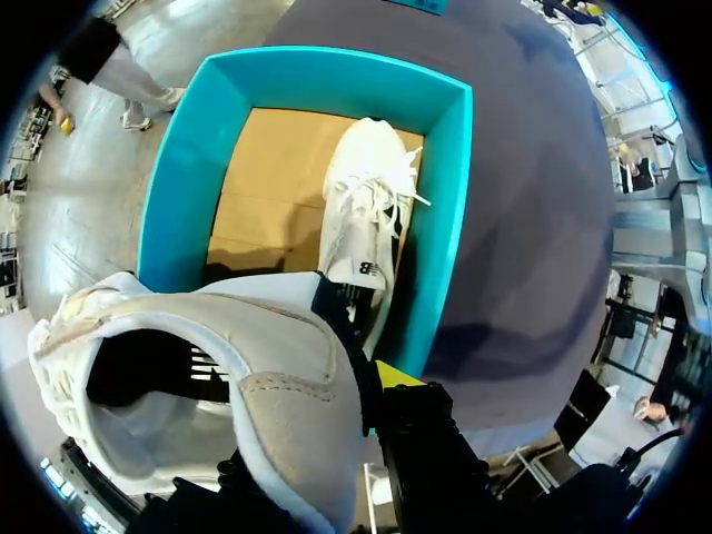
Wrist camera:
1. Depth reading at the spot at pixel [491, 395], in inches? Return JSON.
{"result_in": 14.4}
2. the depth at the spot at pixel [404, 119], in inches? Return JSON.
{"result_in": 10.4}
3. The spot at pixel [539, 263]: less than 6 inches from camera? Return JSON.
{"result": false}
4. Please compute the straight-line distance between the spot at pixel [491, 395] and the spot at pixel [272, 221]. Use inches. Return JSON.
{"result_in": 19.7}
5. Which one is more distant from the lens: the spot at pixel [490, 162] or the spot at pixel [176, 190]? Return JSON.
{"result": "spot at pixel [490, 162]"}
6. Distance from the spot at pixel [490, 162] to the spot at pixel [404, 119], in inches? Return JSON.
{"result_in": 6.5}
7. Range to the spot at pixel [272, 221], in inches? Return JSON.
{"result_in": 11.8}
